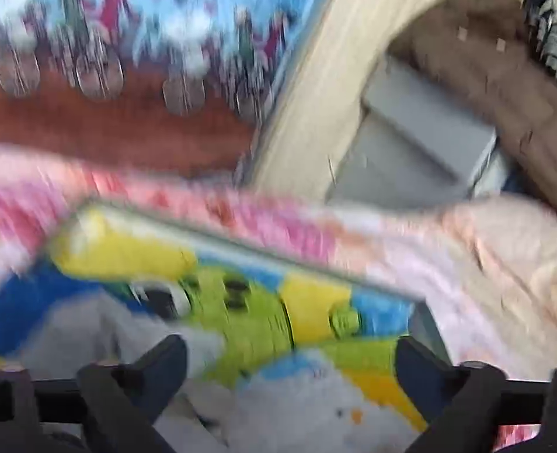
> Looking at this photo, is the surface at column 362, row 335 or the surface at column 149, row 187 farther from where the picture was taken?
surface at column 149, row 187
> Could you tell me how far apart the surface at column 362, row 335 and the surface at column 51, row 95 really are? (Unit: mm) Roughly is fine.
792
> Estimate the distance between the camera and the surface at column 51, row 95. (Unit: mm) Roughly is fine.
809
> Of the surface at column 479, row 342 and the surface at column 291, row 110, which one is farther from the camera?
surface at column 291, row 110
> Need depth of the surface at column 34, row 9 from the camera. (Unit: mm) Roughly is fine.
681
